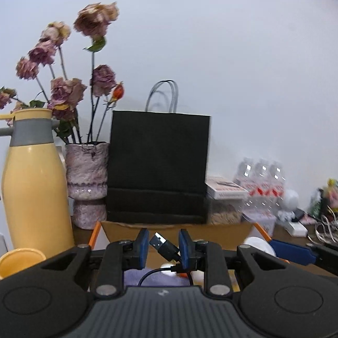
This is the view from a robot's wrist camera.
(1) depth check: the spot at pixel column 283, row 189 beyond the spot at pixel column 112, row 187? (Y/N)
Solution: Y
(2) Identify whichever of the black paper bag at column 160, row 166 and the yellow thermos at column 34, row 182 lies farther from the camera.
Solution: the black paper bag
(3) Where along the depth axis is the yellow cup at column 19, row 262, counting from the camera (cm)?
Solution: 23 cm
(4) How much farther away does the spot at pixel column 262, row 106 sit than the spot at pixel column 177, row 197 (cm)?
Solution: 10 cm
